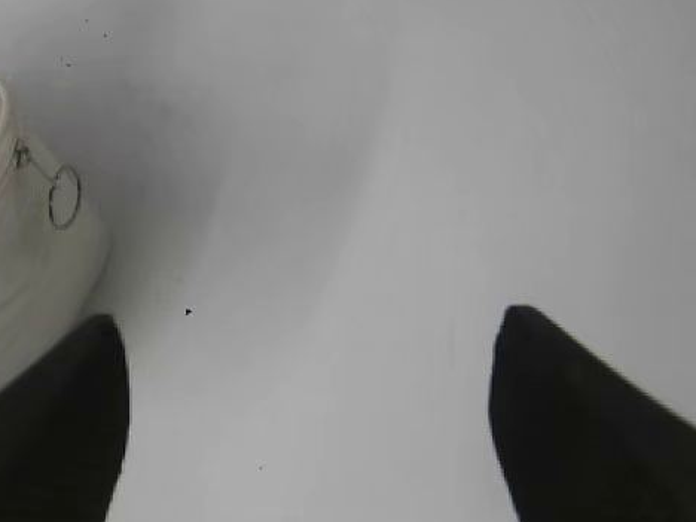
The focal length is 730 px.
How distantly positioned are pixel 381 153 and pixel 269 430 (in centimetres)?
16.3

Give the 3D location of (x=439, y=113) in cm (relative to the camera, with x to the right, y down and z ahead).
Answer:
(5.3, -8.5, 41.9)

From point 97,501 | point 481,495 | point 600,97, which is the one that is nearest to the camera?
point 97,501

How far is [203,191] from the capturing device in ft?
1.339

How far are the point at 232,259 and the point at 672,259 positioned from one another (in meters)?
0.229

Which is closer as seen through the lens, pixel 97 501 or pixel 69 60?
pixel 97 501

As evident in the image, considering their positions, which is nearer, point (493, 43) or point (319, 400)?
point (319, 400)

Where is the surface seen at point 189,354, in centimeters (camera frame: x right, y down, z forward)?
(-8.1, 4.8, 37.5)

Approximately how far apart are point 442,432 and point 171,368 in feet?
0.454

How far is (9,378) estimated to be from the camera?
1.092 ft

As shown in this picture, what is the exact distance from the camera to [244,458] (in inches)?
14.03

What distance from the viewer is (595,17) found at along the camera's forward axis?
43.9 centimetres

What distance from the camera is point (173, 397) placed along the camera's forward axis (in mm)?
368

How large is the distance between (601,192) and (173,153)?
0.786 feet

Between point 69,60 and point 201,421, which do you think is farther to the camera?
point 69,60

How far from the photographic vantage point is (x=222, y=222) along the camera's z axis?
401 mm

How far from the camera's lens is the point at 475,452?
0.354 meters

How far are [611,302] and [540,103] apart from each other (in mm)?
121

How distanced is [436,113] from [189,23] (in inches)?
6.58

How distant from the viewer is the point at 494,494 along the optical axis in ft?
1.141

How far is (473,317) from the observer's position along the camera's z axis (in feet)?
1.237

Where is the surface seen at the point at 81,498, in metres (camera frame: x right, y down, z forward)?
(-0.036, 0.032, 0.100)

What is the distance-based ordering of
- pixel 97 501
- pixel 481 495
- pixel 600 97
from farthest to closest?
pixel 600 97
pixel 481 495
pixel 97 501
